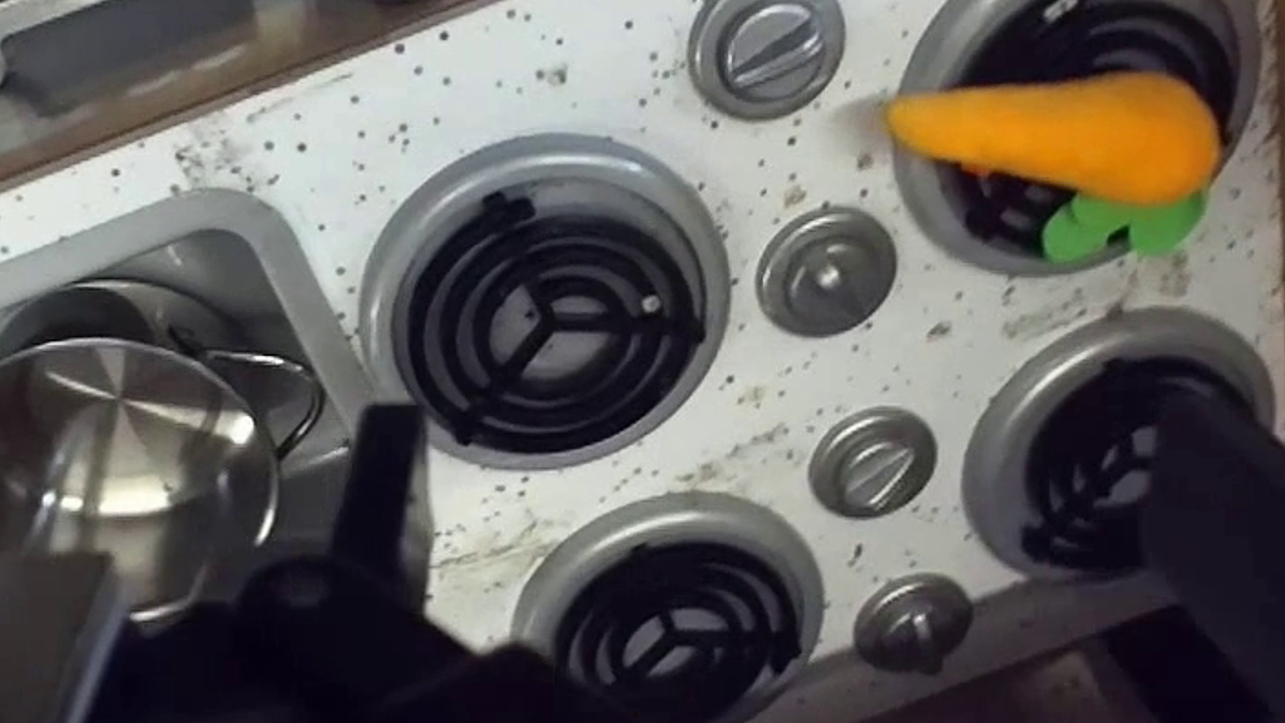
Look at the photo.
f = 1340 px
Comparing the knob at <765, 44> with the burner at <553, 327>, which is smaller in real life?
The knob
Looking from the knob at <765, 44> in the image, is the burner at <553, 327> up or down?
Down
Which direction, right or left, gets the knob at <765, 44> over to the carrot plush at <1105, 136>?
Right
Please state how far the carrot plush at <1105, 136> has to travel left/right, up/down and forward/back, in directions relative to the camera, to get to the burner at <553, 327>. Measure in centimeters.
18.0 centimeters to the left, 6.3 centimeters down, 3.8 centimeters forward
